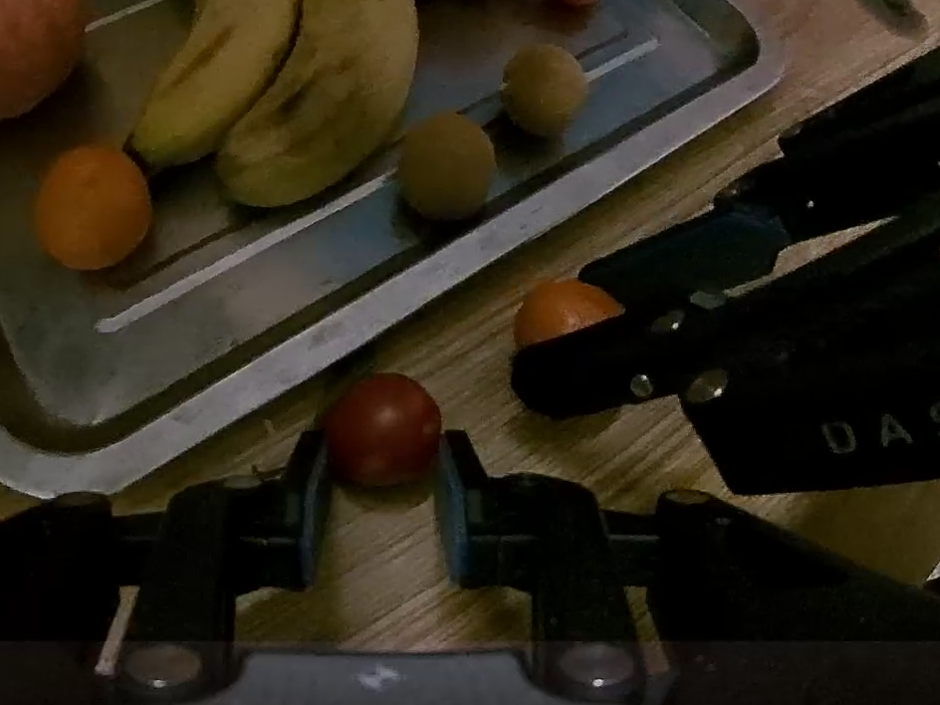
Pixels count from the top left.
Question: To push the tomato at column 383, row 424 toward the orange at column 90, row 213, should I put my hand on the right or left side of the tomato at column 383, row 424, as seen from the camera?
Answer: Right.

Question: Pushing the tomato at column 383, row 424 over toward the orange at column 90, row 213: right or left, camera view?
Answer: Left.

